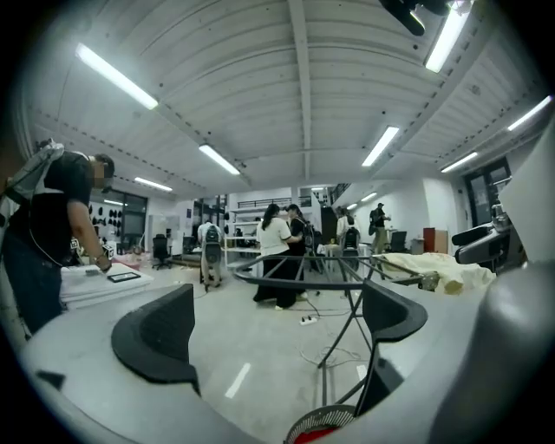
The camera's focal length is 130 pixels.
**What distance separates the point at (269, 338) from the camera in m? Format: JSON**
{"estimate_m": 1.07}

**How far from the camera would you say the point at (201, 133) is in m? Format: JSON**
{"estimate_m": 2.00}

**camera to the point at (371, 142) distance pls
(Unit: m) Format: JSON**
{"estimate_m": 2.31}

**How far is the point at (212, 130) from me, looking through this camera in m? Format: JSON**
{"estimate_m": 1.98}

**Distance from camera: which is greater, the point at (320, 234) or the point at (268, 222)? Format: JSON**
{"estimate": "point at (320, 234)"}

